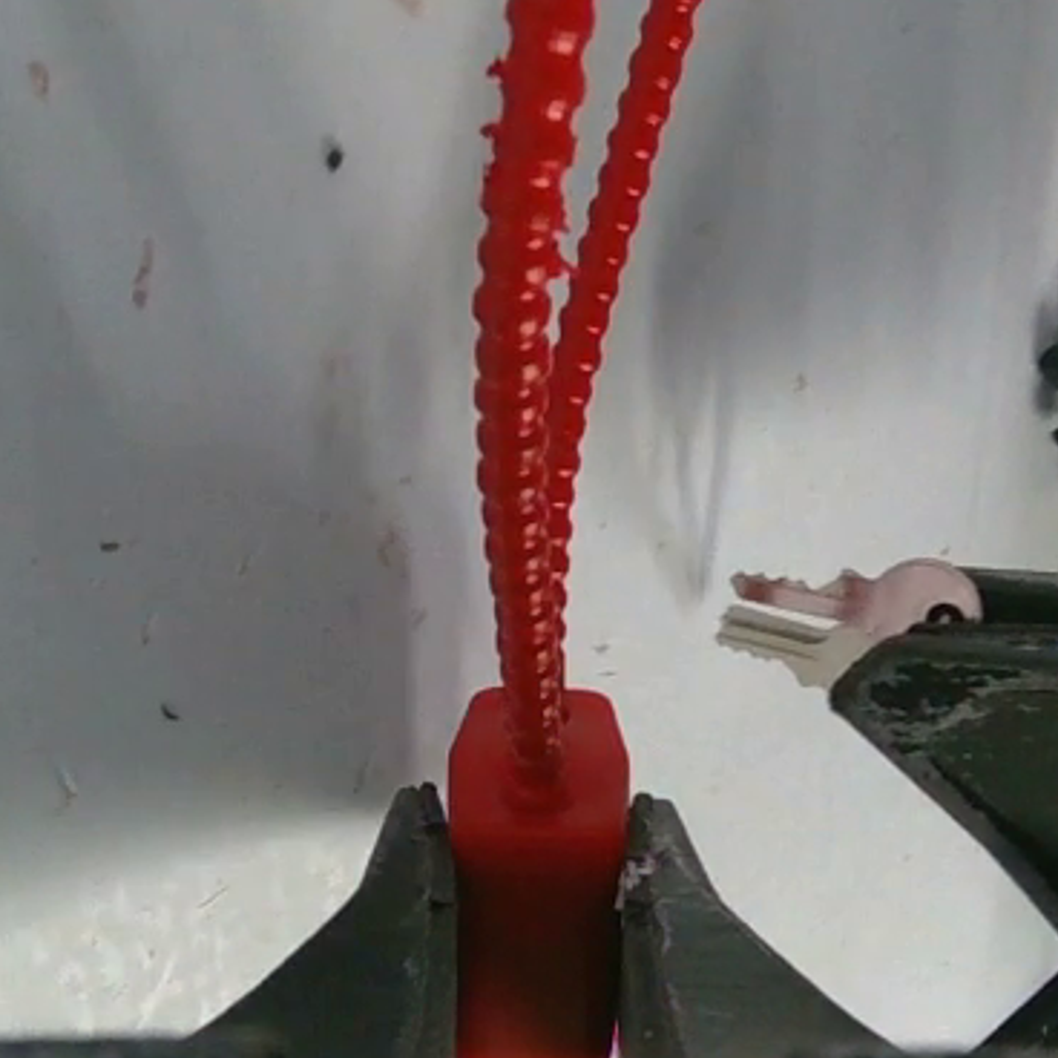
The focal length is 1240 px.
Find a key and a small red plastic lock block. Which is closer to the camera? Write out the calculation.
Key: pixel (921, 590), depth ≈ 15.2 cm
Small red plastic lock block: pixel (539, 849), depth ≈ 11.9 cm
Compare the depths: 11.9 < 15.2
Closer: small red plastic lock block
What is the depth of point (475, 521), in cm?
14.7
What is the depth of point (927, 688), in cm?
15.0
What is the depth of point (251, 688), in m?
0.13
